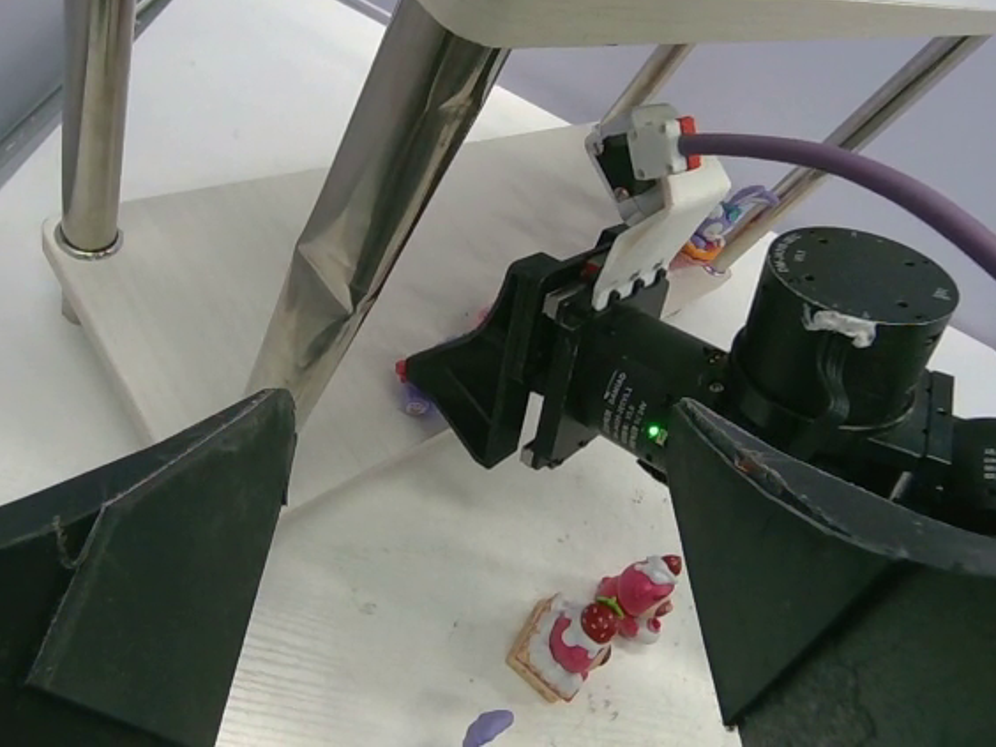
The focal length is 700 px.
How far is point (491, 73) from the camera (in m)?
0.145
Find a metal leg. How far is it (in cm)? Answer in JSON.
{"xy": [428, 83], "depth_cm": 14.0}
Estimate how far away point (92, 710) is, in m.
0.079
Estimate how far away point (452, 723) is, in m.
0.374
